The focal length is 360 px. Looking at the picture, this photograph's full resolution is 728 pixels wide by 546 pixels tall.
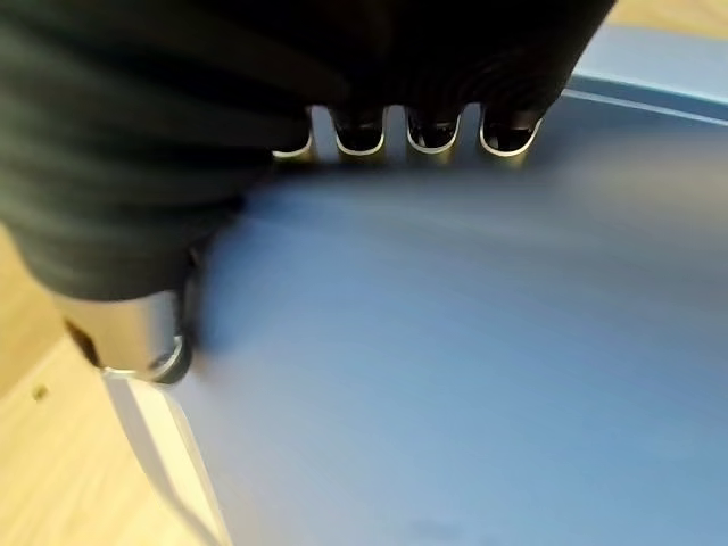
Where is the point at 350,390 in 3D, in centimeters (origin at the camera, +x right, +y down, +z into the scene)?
(0.1, 2.8, 9.9)

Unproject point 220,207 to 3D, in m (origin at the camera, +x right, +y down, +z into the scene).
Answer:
(-0.023, -0.015, 0.066)

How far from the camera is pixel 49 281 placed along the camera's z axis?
6.7cm

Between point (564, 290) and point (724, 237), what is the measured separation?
72 mm

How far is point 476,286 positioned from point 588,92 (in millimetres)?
74

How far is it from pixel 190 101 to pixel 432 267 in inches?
2.73

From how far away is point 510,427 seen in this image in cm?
9.1

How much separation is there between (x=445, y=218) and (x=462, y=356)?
0.038 meters

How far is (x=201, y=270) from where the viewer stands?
10.0 cm

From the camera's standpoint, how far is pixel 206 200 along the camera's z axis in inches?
2.44

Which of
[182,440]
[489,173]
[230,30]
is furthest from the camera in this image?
[182,440]

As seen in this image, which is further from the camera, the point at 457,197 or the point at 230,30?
the point at 457,197

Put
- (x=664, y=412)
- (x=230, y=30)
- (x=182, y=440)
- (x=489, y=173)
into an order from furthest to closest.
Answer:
(x=182, y=440)
(x=489, y=173)
(x=664, y=412)
(x=230, y=30)

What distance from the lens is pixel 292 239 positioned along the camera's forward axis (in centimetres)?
9.8

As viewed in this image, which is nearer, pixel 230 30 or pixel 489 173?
pixel 230 30

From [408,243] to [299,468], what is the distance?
0.073 meters

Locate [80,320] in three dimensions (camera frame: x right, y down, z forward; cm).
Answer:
(-5.4, 0.6, 7.2)

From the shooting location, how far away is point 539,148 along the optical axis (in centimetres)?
12.6

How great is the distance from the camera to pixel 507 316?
0.295 ft

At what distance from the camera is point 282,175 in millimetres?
100

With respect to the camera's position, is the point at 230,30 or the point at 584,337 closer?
the point at 230,30

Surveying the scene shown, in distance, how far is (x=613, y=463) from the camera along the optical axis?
3.32 inches

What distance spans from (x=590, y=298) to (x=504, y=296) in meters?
0.020
